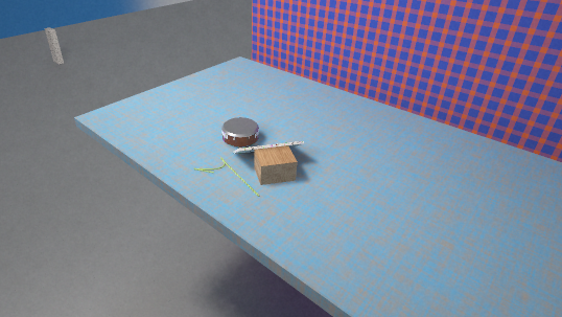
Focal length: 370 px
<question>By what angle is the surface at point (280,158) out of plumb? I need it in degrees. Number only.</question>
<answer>89</answer>
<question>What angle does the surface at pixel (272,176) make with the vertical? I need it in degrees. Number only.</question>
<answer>0</answer>
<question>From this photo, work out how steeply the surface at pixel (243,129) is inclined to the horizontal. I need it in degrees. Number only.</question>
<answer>1</answer>
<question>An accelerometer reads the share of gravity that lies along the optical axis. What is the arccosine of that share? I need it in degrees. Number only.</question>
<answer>54</answer>
